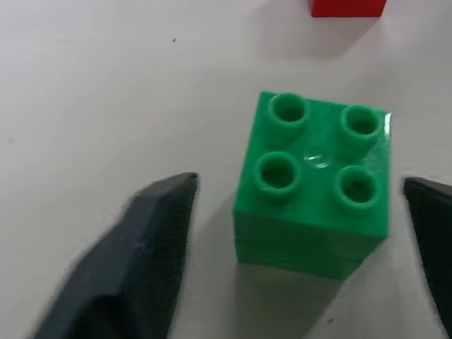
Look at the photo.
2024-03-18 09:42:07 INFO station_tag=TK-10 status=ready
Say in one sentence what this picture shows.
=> A green toy building block with four round studs sits on a pale surface between two dark gripper fingers, with part of a red object at the top edge.
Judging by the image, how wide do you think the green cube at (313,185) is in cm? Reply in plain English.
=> It's about 3.3 centimetres across.
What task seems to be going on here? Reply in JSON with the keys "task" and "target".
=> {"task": "probably lining up the gripper to pick up a block", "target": "green building block"}
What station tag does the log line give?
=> TK-10
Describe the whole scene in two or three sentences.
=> A green plastic building block with four hollow round studs rests on a light grey surface that has a few small dark specks. Blurry dark gripper fingers are visible on the left and right, on either side of the block. The lower part of a red object shows at the top edge, towards the right.
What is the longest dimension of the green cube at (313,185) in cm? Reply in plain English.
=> I'd guess 4.8 centimetres.
